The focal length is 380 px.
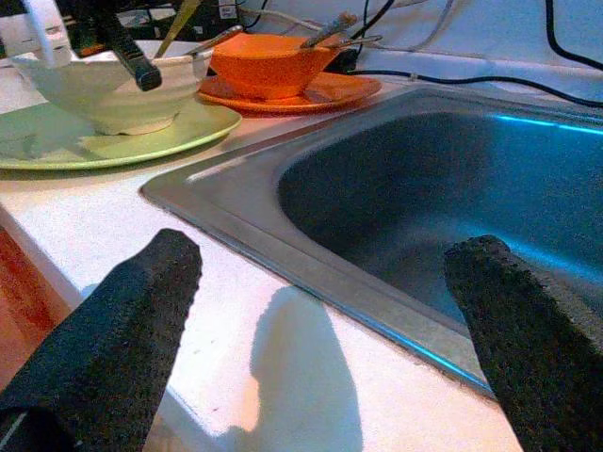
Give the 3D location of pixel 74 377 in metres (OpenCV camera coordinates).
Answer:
(-0.032, 0.022, 0.053)

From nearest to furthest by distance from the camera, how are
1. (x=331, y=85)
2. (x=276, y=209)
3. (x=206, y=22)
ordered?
(x=276, y=209)
(x=331, y=85)
(x=206, y=22)

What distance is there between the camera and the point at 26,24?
0.190m

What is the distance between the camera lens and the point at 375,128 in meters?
0.391

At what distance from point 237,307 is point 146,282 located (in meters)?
0.091

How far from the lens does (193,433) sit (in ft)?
0.407

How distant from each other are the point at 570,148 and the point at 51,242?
47.1cm

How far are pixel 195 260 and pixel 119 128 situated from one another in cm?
26.7

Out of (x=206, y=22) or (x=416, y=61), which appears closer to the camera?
(x=416, y=61)

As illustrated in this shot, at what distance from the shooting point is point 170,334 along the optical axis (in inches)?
3.14

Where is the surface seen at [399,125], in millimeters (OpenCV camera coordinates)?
(110, -107, 418)

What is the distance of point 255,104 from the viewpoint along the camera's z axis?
394 millimetres

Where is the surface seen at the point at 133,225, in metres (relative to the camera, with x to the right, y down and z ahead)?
(-0.096, 0.002, 0.217)

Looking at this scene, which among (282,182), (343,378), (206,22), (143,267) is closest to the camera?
(143,267)

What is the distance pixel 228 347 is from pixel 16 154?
0.845 ft

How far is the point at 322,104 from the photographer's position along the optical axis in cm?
40.8

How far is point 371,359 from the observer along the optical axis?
13.6cm

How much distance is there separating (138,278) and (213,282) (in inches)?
4.03

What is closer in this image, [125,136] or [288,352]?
[288,352]

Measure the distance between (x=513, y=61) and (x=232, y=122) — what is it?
387mm

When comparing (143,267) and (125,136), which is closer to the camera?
(143,267)

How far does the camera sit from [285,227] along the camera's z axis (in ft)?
0.698

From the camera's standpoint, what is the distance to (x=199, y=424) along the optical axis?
0.120m
